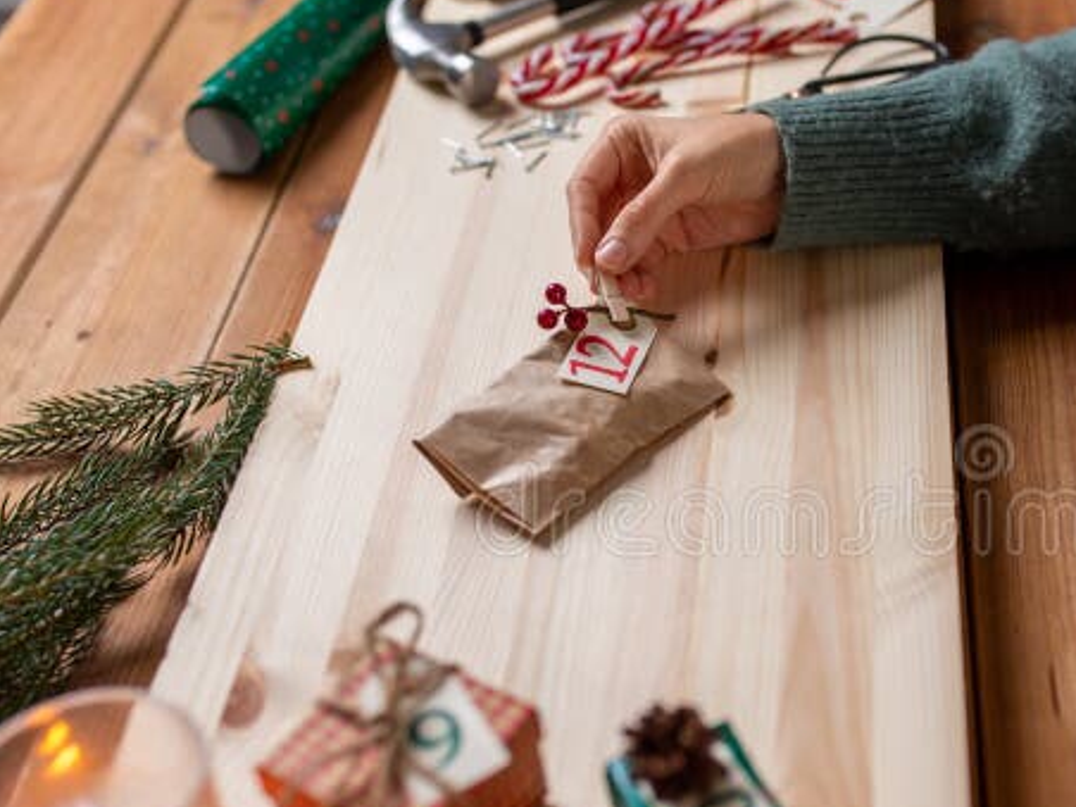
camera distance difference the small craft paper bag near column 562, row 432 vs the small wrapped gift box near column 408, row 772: 19 cm
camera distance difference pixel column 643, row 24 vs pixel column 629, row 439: 27 cm
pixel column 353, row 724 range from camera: 87 cm
